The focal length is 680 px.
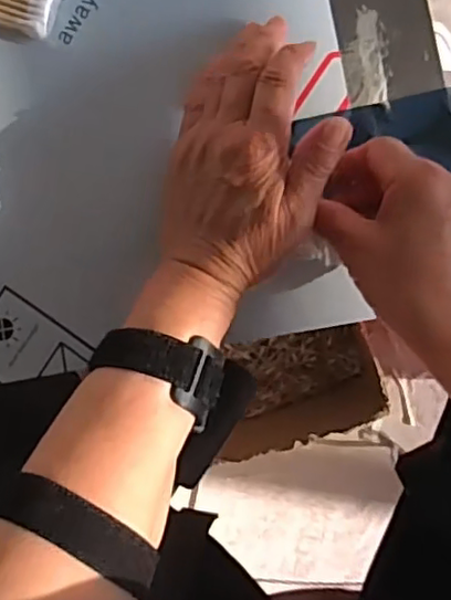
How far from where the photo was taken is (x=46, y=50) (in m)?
0.40

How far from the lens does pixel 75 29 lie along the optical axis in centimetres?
39.7

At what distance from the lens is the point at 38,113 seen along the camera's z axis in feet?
1.33

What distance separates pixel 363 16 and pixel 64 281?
245 mm

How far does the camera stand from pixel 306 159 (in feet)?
1.09

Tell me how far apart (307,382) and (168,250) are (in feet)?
1.64

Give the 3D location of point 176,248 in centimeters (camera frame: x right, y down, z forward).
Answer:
(-2.8, -3.0, 37.6)

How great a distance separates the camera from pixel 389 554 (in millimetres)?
434

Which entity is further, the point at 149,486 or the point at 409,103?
the point at 409,103

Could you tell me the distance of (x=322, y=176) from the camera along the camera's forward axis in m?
0.34

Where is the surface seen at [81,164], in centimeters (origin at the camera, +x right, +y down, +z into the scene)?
(-9.1, -8.6, 41.5)

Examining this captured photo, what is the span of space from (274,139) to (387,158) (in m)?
0.06

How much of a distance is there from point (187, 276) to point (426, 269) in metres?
0.12

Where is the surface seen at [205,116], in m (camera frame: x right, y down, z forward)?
(-0.011, -0.103, 0.370)

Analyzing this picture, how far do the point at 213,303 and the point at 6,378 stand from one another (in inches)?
6.38

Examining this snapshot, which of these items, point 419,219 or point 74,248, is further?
point 74,248

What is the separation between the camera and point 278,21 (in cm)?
37.9

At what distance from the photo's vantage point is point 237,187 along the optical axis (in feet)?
1.12

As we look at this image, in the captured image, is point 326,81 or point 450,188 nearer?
point 450,188

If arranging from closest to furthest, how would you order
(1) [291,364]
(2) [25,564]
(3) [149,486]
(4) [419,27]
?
1. (2) [25,564]
2. (3) [149,486]
3. (4) [419,27]
4. (1) [291,364]

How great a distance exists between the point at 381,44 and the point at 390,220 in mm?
133

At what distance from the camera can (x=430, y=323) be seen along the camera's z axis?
12.66 inches

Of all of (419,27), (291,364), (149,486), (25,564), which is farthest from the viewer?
(291,364)
